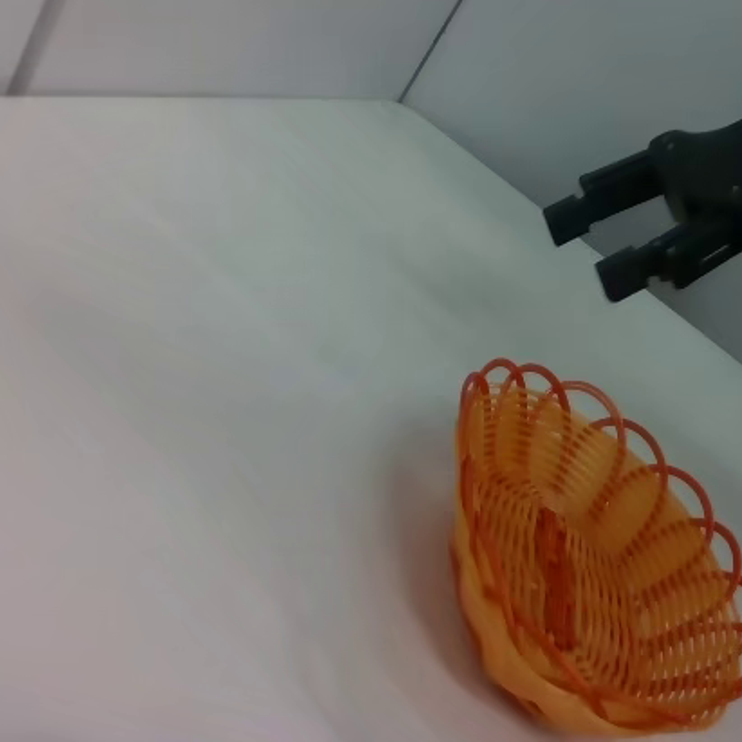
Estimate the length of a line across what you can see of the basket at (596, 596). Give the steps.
Physical span ≈ 13.6 cm
Opposite edges: (457, 442), (725, 711)
Apparent span = √((725 - 457)² + (711 - 442)²) = 380 px
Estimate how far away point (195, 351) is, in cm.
45.3
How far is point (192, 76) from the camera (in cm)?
66.0
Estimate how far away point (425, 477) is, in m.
0.47
